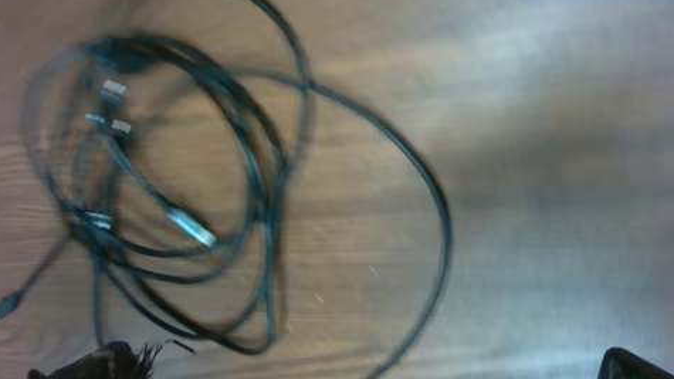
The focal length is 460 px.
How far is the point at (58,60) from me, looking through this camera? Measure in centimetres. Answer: ~32.9cm.
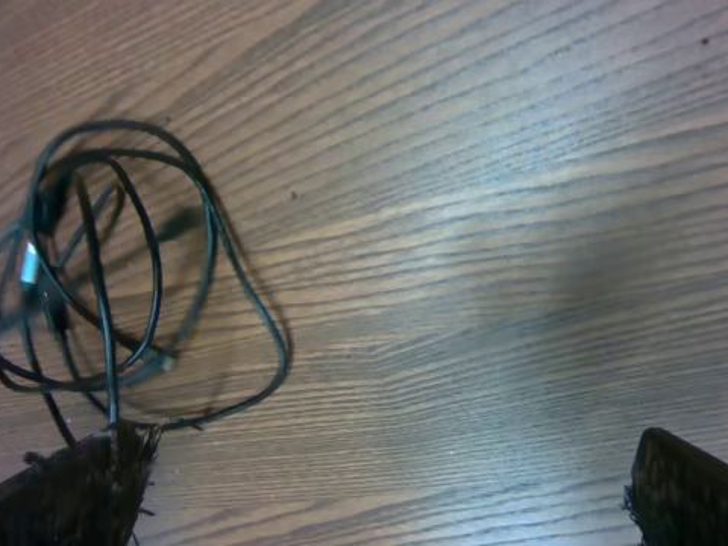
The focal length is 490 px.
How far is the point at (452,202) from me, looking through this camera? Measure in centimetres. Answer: ~25.6cm.
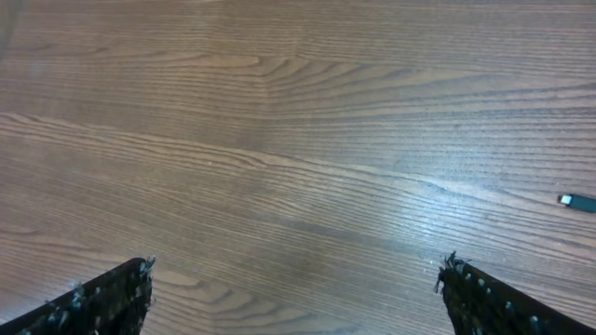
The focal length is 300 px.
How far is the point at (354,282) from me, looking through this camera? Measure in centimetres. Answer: ~31.5cm.
